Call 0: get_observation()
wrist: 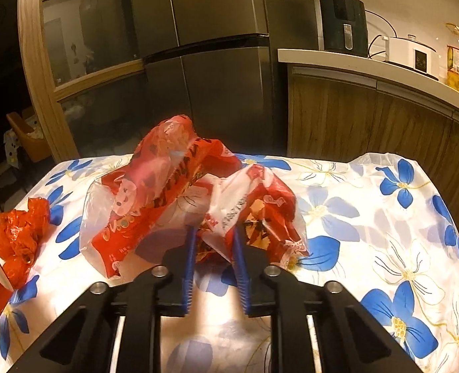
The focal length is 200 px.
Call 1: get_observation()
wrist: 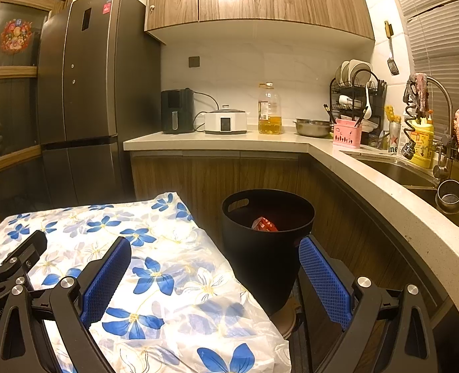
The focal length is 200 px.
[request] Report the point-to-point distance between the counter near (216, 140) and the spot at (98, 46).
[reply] 83.8 cm
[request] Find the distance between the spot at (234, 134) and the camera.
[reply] 118.2 cm
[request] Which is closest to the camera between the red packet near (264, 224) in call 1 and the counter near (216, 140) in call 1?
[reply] The red packet
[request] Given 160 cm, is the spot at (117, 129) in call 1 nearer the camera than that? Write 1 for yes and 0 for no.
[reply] 1
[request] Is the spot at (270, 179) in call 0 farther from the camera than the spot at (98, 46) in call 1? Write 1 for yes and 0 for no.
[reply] 0
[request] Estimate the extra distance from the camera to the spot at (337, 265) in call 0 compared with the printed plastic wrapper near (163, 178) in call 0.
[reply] 3.1 cm
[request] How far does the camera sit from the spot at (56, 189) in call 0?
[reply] 26.6 cm
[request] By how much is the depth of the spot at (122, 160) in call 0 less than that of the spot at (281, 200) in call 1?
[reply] 24.5 cm
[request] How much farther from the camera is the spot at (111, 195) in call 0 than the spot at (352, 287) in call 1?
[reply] 6.3 cm
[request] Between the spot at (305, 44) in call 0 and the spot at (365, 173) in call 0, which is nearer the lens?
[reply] The spot at (365, 173) in call 0
